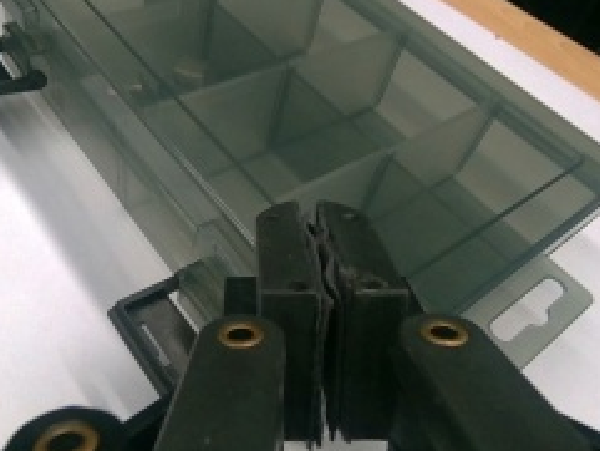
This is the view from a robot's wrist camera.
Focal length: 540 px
i need the depth for the spot at (197, 1)
(in cm) 20.3 cm
Find the distance between the spot at (197, 1) and the spot at (270, 138). (in cm) 5.9 cm
In this picture, how far from the camera is the spot at (586, 98)? (in cm) 30.0 cm
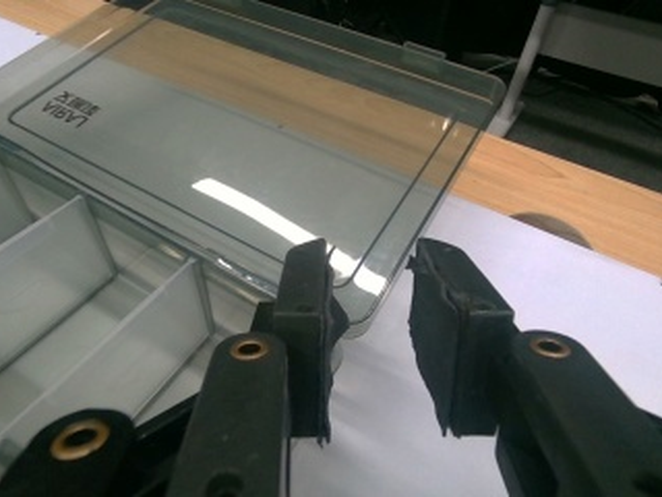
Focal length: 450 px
i need the depth for the spot at (110, 208)
(in cm) 14.1 cm
Find the distance between the spot at (15, 216) and the spot at (392, 419). (in cm) 16.4 cm
In this picture, how far from the camera is the spot at (44, 23)? (in cm) 36.0 cm
